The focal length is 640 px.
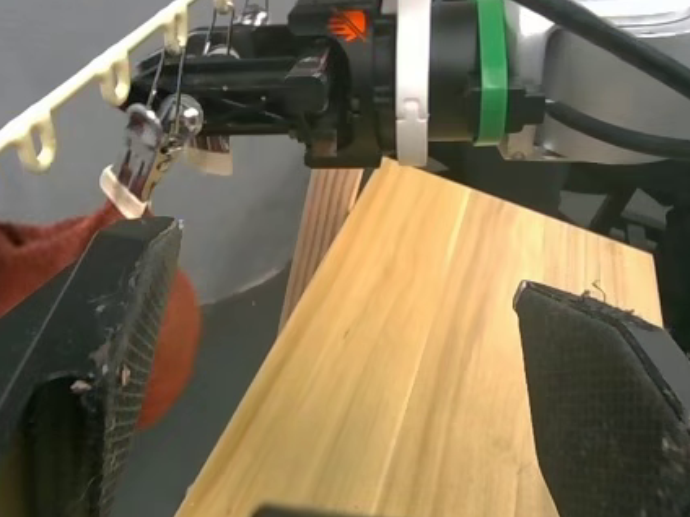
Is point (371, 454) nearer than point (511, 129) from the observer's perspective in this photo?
No

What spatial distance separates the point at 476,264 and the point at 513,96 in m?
0.37

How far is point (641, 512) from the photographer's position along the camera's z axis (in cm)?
7.5

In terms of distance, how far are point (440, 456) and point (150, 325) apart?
0.37 m

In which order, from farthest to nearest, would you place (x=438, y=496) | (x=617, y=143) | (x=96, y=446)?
(x=438, y=496) > (x=617, y=143) > (x=96, y=446)

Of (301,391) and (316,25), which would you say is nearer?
(316,25)

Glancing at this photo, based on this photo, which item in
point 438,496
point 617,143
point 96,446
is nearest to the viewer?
point 96,446

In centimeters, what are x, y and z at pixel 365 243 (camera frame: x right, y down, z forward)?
(1.9, -1.5, 60.1)

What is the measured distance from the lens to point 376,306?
0.53 meters

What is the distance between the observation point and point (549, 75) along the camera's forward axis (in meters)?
0.21

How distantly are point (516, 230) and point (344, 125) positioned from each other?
1.408ft

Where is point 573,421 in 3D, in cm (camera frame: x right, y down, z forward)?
(3.2, 2.3, 9.1)

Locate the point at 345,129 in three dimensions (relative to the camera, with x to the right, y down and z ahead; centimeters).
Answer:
(0.0, -4.5, 22.2)

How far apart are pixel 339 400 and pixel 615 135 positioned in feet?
0.97

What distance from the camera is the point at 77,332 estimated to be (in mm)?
67

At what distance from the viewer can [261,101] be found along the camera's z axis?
211mm

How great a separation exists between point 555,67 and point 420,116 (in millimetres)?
46

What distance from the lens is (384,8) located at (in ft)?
0.74

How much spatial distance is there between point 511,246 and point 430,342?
153 millimetres

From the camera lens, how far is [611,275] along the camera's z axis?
22.44 inches

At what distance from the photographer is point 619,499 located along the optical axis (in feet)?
0.26

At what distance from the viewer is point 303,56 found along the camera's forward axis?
0.695 ft

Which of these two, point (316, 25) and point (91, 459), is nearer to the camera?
point (91, 459)
